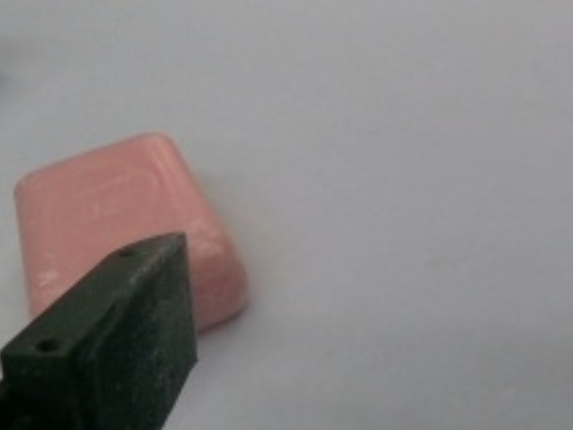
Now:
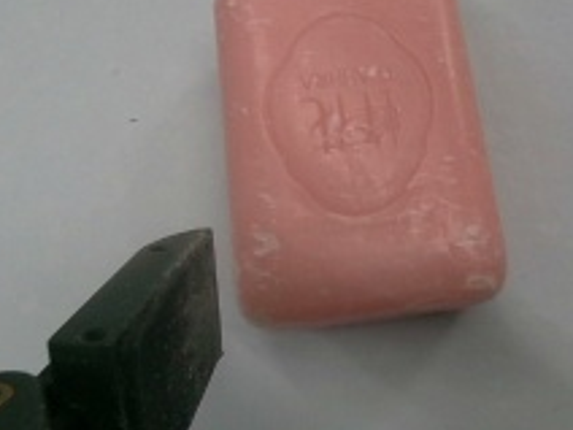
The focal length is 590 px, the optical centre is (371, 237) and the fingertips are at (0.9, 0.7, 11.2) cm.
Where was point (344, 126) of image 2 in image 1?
[103, 211]
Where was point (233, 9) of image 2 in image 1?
[26, 185]
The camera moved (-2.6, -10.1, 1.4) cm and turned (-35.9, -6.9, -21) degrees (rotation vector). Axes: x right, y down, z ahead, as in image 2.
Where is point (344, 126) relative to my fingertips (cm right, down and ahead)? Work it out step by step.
Match in image 1: (103, 211)
Lens distortion: small
Corrected for the turn = (103, 211) rotated by (35.9, 6.9, 21) degrees = (228, -332)
Disparity in y = -332 - 126 = -458 px
Pixels from centre = -332 - 237 = -569 px
Depth = (focal length · move down - pixels from centre · move ahead) / disparity = (590 · (-10.1) - (-569) · 1.4) / (-458) = (-5959 - (-796.6)) / (-458) = -5162.4 / (-458) = 11.3 cm
Right of the camera = (x - centre x) · depth / focal length = (344 - 371) · 11.3 / 590 = -0.5 cm
Down from the camera = (y - centre y) · depth / focal length = (126 - 237) · 11.3 / 590 = -2.1 cm
Offset = (right, down, depth) - fingertips = (-0.5, -2.1, 11.3) - (0.9, 0.7, 11.2) = (-1.4, -2.8, 0.1) cm
Between the fingers? no
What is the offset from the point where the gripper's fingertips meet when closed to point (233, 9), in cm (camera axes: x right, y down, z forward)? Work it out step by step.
Match in image 1: (26, 185)
Lens distortion: small
Corrected for the turn = (26, 185) rotated by (35.9, 6.9, 21) degrees = (138, -415)
Disparity in y = -415 - 9 = -424 px
Pixels from centre = -415 - 237 = -652 px
Depth = (focal length · move down - pixels from centre · move ahead) / disparity = (590 · (-10.1) - (-652) · 1.4) / (-424) = (-5959 - (-912.8)) / (-424) = -5046.2 / (-424) = 11.9 cm
Right of the camera = (x - centre x) · depth / focal length = (233 - 371) · 11.9 / 590 = -2.8 cm
Down from the camera = (y - centre y) · depth / focal length = (9 - 237) · 11.9 / 590 = -4.6 cm
Offset = (right, down, depth) - fingertips = (-2.8, -4.6, 11.9) - (0.9, 0.7, 11.2) = (-3.7, -5.3, 0.7) cm
Between the fingers? no
